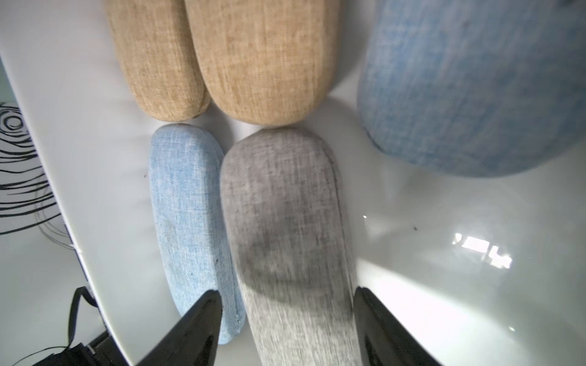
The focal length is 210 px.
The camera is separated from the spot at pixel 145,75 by 111 millimeters.
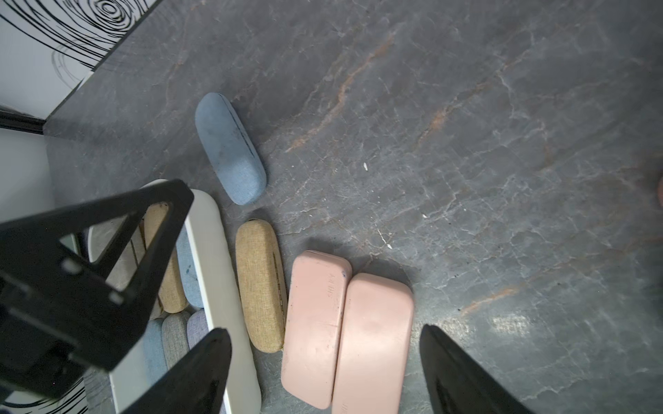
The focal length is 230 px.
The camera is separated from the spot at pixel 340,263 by 263 millimeters.
